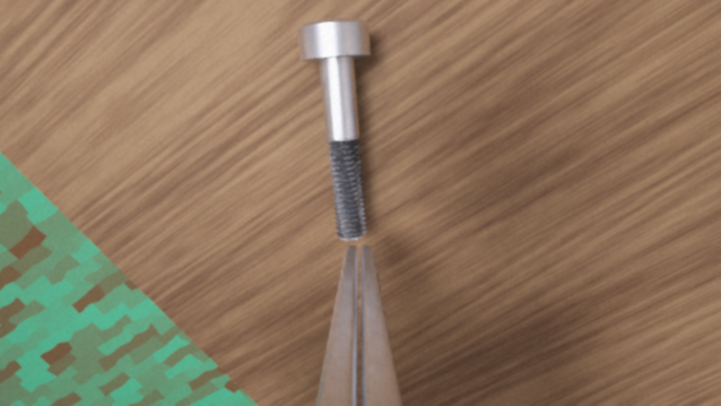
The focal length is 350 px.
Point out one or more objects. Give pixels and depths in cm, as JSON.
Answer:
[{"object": "bolt", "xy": [340, 111], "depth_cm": 11.5}]

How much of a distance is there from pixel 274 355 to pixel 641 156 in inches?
7.04

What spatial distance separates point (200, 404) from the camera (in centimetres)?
111.8

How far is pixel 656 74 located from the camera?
126mm

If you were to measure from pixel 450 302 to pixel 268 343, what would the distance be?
87mm

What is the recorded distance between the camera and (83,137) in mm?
136

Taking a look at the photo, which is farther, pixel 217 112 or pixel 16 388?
pixel 16 388

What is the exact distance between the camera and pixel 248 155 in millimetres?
137

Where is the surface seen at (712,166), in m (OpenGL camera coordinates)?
(0.137, 0.014, -0.137)

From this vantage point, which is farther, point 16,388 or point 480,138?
point 16,388

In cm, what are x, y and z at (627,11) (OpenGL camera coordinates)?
(9.1, 6.5, -12.0)

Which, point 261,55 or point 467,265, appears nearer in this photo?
point 261,55

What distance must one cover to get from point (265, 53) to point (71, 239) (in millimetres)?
1106

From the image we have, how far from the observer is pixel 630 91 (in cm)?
12.8

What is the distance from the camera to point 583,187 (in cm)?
14.0

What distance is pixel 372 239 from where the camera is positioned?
148mm

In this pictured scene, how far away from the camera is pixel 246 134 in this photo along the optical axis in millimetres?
135

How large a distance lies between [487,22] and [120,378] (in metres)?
1.386
